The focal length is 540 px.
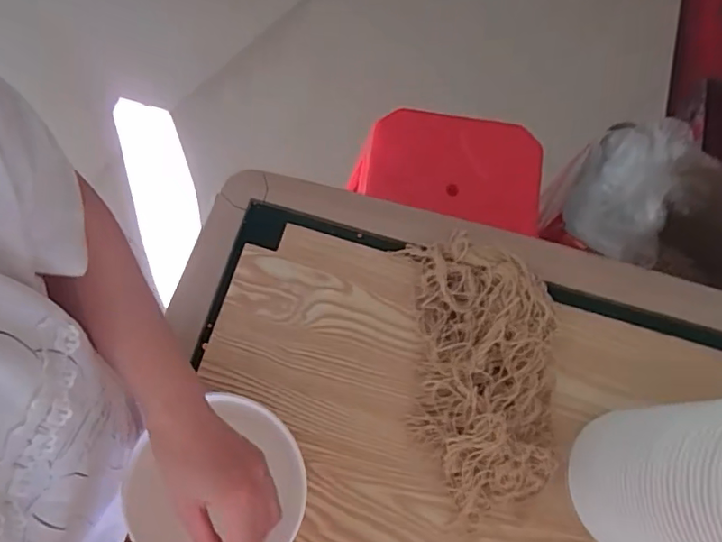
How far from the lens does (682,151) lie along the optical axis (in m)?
1.011

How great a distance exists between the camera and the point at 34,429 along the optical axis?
0.959 ft

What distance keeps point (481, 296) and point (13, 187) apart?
0.485 meters

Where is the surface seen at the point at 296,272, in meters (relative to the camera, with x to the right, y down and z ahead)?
(-0.082, 0.003, 0.664)

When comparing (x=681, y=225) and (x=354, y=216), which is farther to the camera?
(x=681, y=225)

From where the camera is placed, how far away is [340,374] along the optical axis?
63.4 centimetres

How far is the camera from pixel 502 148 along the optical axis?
955 mm

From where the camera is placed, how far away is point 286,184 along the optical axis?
699 mm

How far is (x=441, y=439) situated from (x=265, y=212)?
352 mm

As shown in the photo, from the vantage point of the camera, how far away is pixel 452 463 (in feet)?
1.902

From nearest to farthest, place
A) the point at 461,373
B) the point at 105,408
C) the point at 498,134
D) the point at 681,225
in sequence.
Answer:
the point at 105,408 → the point at 461,373 → the point at 498,134 → the point at 681,225

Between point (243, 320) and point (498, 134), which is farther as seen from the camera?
point (498, 134)

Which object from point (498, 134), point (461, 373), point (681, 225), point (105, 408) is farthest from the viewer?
point (681, 225)

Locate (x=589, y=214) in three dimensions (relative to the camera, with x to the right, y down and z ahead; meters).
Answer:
(0.380, -0.094, 0.965)

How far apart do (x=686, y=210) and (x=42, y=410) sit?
1120 millimetres

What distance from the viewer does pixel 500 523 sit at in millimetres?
595

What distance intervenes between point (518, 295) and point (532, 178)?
411 millimetres

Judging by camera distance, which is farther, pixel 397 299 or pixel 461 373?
pixel 397 299

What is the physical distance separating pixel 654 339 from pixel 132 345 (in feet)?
1.924

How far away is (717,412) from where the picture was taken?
478mm

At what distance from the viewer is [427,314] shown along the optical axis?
65.4 cm

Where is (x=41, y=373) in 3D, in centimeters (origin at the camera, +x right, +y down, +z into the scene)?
(-18.3, 5.9, 28.7)

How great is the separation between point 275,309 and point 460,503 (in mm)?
300
